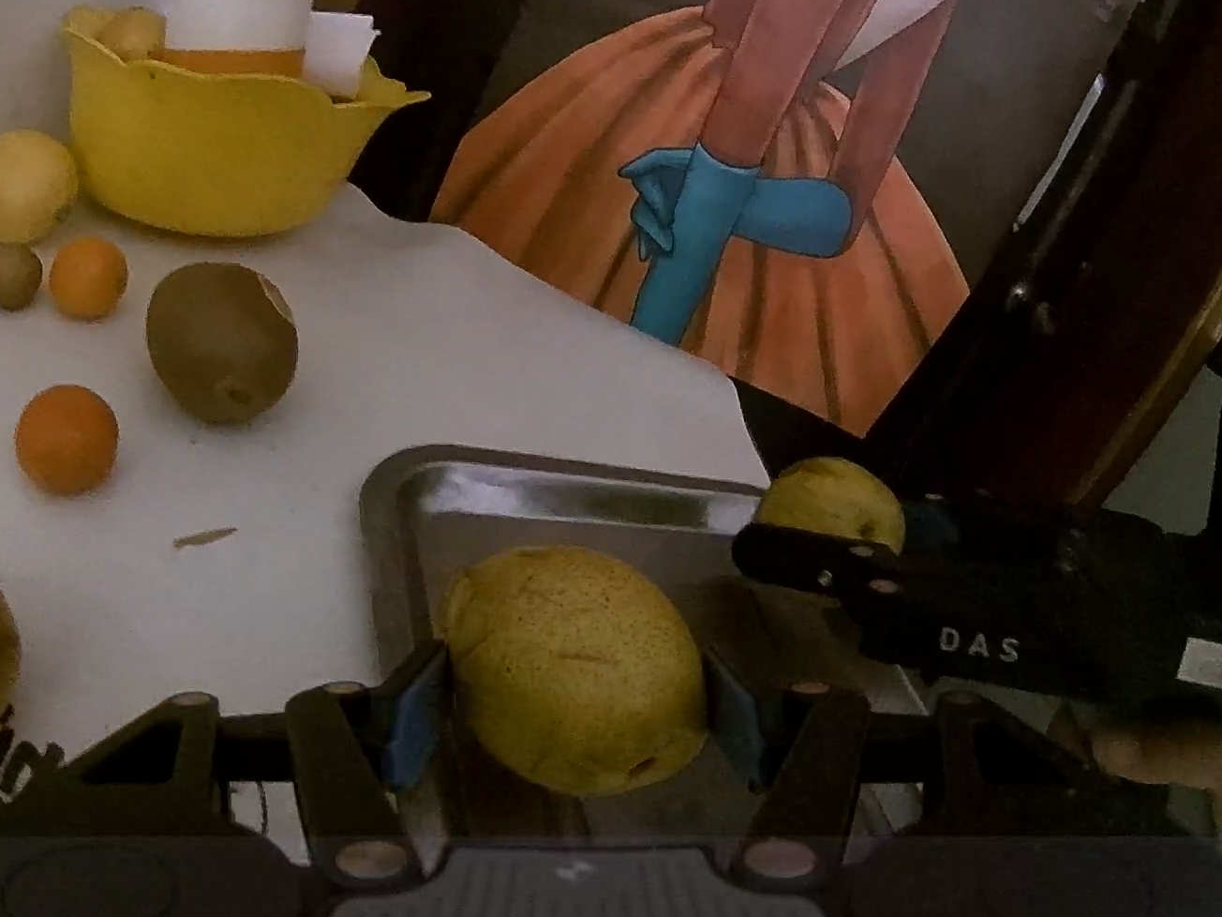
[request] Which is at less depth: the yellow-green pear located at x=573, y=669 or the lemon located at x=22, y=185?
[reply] The yellow-green pear is closer to the camera.
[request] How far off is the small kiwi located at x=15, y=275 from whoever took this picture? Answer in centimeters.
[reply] Roughly 19.7 centimeters.
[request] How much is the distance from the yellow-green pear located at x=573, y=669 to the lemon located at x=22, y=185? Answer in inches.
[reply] Close to 12.1 inches.
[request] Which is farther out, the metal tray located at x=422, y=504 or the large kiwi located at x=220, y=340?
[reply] It would be the metal tray.
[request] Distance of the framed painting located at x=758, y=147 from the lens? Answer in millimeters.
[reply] 626 millimeters.
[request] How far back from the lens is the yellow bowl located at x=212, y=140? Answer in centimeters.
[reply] Maybe 25.0 centimeters.
